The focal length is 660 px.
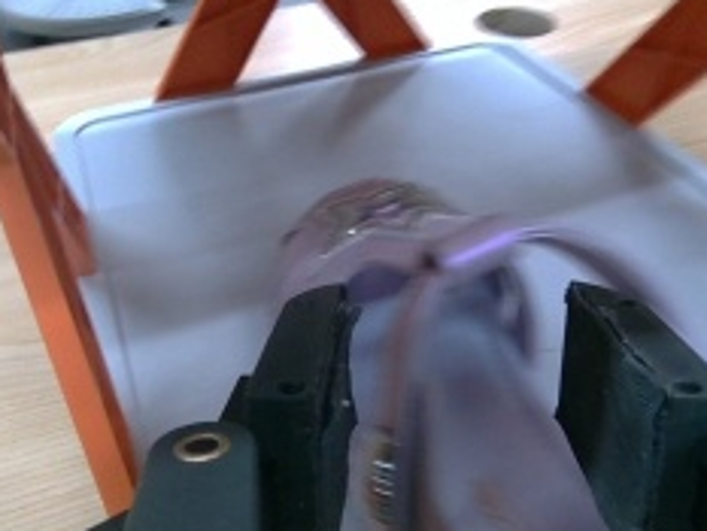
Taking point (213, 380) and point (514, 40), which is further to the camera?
point (514, 40)

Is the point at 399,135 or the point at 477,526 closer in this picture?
the point at 477,526

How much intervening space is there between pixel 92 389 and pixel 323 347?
0.080 m

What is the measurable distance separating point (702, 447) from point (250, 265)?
0.176 meters

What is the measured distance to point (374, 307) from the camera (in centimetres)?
12.3

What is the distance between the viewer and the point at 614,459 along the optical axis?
0.277 feet

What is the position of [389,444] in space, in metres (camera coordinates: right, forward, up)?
(0.005, 0.094, -0.026)

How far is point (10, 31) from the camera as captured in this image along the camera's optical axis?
1.883 m

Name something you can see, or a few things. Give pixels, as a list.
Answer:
- lilac sandal (459, 453)

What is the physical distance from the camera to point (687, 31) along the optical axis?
249mm

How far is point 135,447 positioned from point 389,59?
0.806 feet

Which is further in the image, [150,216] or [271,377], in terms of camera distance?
[150,216]

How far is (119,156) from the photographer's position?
28.6cm

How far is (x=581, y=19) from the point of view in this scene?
0.417m

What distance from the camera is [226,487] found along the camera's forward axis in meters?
0.063

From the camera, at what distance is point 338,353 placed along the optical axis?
0.089m

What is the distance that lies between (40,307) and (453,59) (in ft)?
0.876

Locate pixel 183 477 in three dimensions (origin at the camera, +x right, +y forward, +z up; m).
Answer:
(-0.017, 0.064, -0.021)
